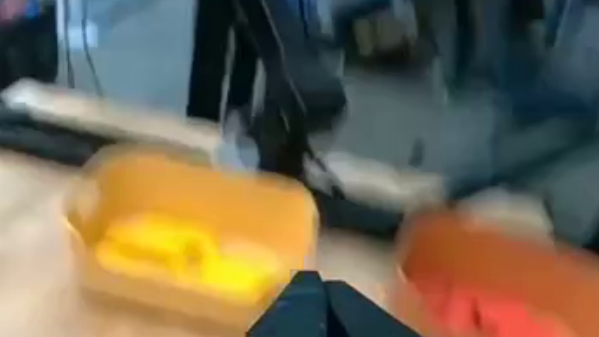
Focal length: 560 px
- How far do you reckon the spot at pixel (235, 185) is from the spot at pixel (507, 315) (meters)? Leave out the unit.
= 0.288
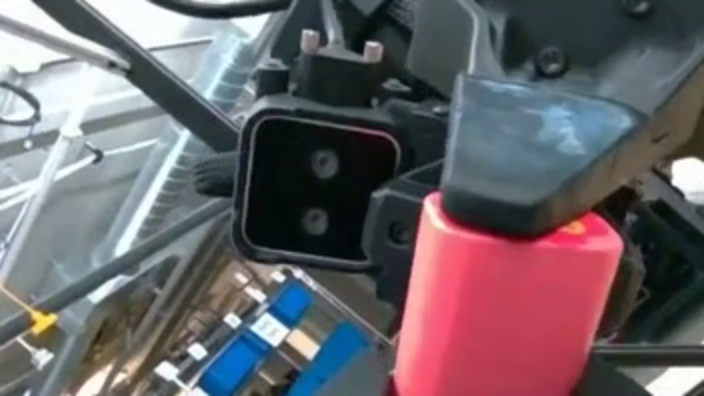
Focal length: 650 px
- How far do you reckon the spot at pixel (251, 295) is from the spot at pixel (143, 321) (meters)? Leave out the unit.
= 0.800
